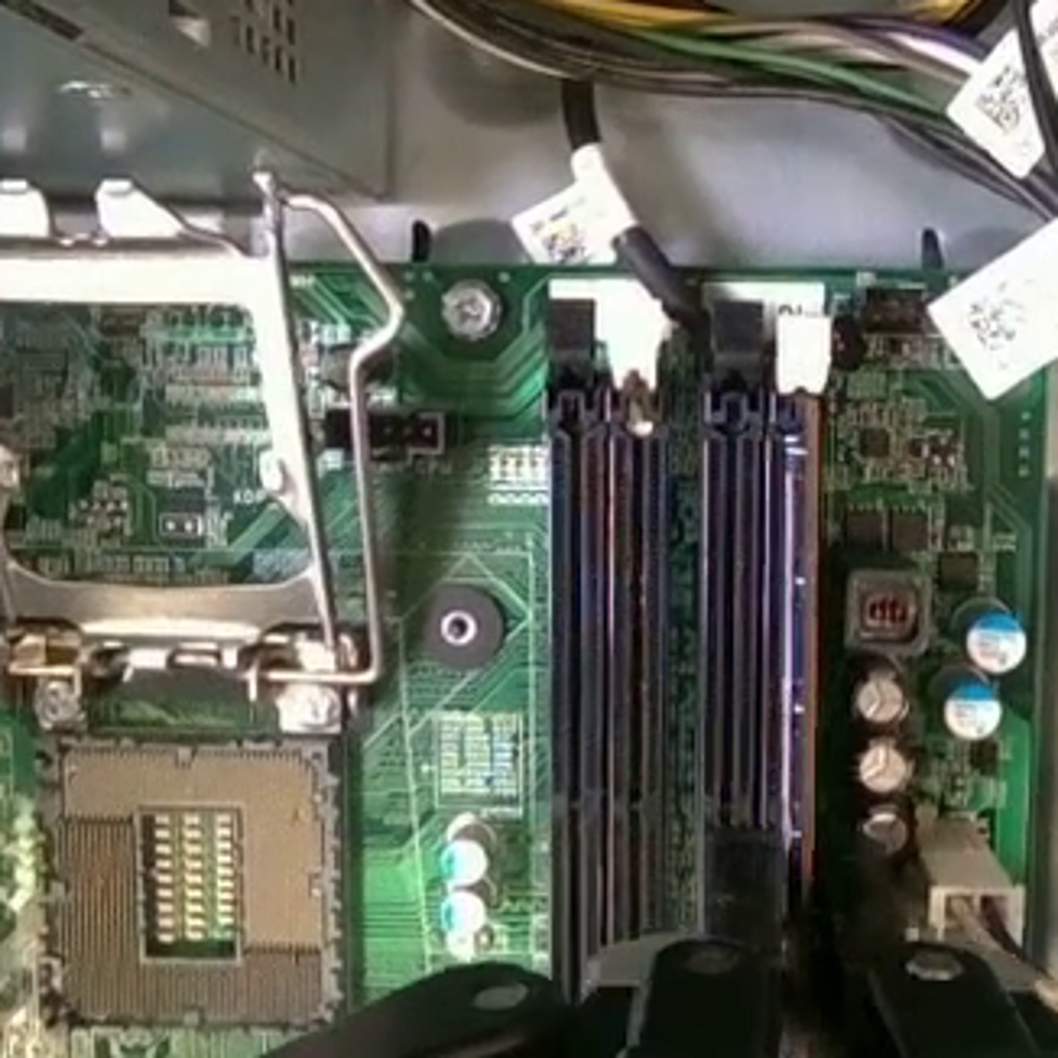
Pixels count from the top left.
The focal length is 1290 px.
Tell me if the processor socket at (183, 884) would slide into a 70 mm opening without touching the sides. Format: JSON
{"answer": true}
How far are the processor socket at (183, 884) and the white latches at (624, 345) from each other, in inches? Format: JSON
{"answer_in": 3.9}
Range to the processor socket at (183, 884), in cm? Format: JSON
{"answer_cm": 18.0}
